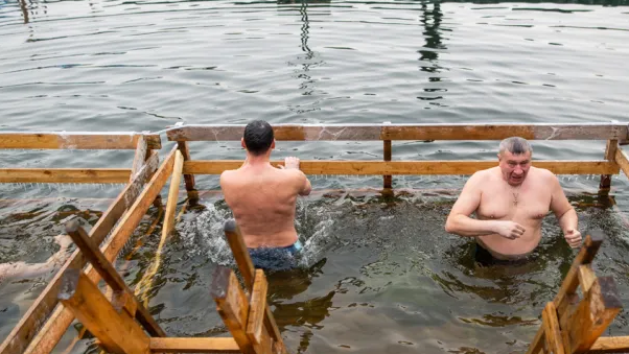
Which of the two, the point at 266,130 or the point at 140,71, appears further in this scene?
the point at 140,71

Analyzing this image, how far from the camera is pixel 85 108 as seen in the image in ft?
35.8

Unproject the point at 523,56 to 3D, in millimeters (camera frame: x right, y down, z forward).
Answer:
(5284, -3033, 12906)

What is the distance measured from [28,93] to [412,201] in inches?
365

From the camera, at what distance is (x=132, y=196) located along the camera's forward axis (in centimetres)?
529

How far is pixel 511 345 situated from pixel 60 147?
513 cm

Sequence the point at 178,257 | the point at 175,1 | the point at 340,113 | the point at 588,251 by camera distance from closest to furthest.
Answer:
the point at 588,251
the point at 178,257
the point at 340,113
the point at 175,1

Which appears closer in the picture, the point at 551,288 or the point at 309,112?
the point at 551,288

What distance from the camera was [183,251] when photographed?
5.81 meters

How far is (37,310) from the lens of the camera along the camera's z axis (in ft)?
11.6

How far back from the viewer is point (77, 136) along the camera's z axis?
19.7 ft

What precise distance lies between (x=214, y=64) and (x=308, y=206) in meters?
8.02

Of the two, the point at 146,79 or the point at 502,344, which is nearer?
the point at 502,344

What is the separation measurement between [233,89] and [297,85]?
1376 mm

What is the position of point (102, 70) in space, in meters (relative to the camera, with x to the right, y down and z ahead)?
(-5.08, -2.57, 13.29)

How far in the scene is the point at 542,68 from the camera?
12050mm

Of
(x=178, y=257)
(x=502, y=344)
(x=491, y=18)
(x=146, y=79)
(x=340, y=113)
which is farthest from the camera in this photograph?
(x=491, y=18)

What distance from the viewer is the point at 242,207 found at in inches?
190

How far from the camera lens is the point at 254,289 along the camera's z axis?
2.59 m

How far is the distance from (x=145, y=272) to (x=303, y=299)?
5.61ft

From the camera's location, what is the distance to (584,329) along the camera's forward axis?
219cm

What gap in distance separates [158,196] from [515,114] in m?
6.48

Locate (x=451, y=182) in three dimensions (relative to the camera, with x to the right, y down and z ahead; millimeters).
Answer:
(1917, 72, 7167)
